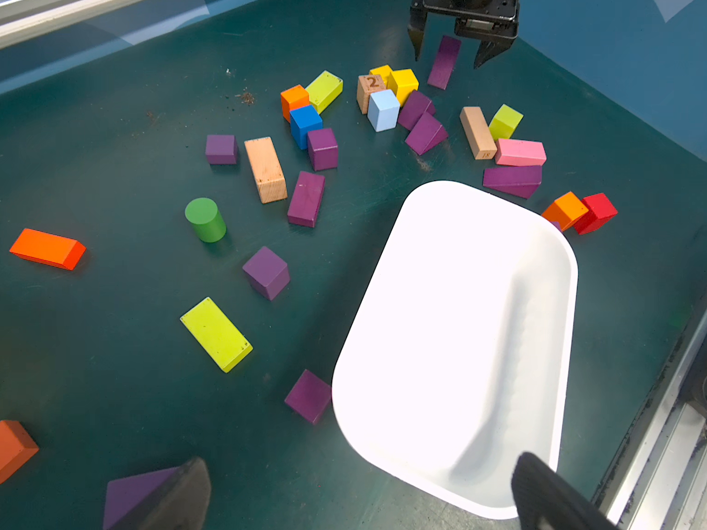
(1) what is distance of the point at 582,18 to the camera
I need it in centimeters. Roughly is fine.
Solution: 49 cm
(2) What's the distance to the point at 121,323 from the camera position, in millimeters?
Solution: 276 mm
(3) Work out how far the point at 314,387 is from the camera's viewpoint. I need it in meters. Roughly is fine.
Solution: 0.24 m
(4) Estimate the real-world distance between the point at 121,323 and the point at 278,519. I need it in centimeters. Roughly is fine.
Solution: 21 cm
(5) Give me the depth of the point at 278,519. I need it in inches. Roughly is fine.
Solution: 9 in
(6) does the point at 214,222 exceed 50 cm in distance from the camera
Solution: no
